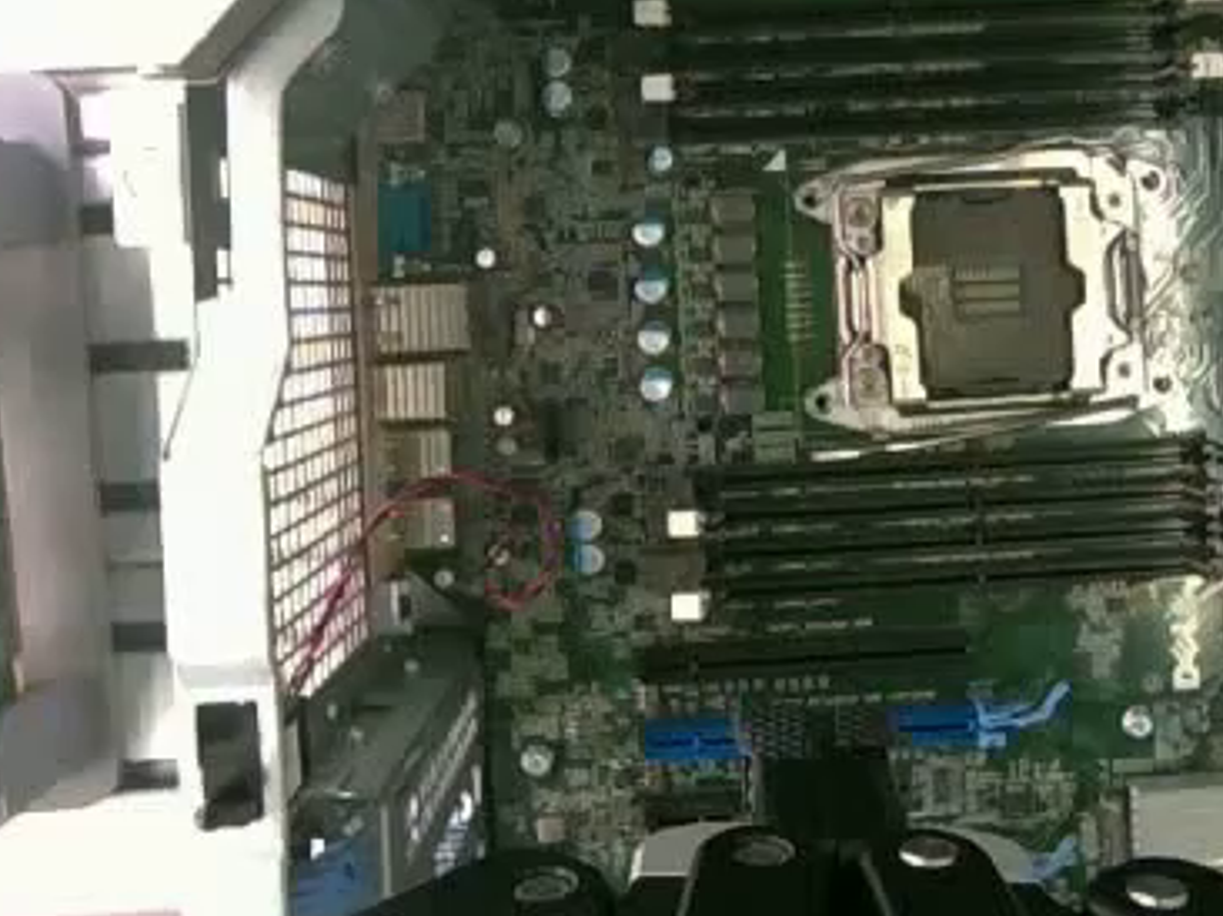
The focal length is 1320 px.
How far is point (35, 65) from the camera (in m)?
0.38
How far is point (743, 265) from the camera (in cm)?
35.7
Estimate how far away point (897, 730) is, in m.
0.36
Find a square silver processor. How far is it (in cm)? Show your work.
Position in the image: (994, 275)
Endpoints: (835, 302), (1165, 276)
Span in the image = sqrt((1165 - 835)**2 + (302 - 276)**2) = 331 px
Actual span ~ 9.2 cm
Depth = focal length * actual span / span in the image = 1320 * 9.2 / 331 = 36.7 cm
